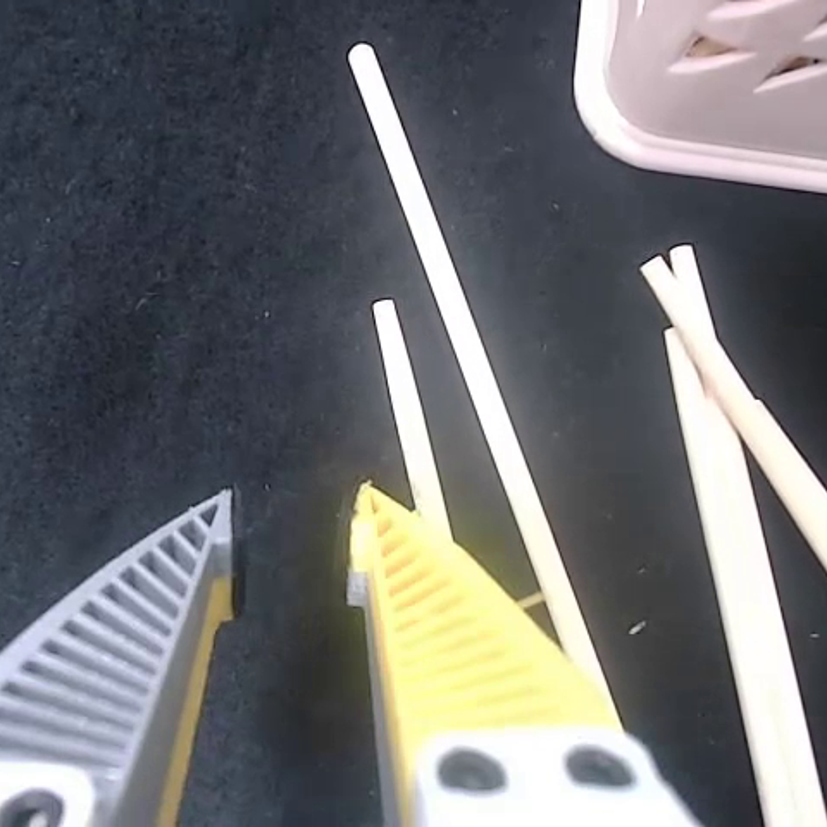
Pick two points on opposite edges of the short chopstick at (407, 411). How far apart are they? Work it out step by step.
Physical size ~ 4.6 cm
Edge pixels: (381, 300), (433, 519)
Apparent size = sqrt((433 - 381)**2 + (519 - 300)**2) = 225 px
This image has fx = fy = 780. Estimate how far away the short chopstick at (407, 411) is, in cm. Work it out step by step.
Distance = focal length * physical size / apparent size = 780 * 4.6 / 225 = 15.9 cm
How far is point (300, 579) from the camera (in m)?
0.15
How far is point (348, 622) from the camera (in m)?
0.15
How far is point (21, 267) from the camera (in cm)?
16.5
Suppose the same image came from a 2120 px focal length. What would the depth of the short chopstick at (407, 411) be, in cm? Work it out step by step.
Distance = focal length * physical size / apparent size = 2120 * 4.6 / 225 = 43.3 cm
